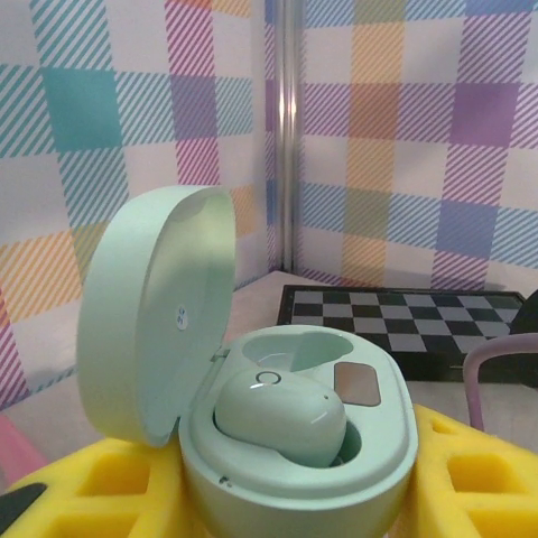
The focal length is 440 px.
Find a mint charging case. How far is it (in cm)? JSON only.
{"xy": [291, 500], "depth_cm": 5.6}
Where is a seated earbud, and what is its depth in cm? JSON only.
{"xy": [278, 417], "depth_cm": 6.5}
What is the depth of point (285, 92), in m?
0.784
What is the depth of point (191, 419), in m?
0.071
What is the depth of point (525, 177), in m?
0.643
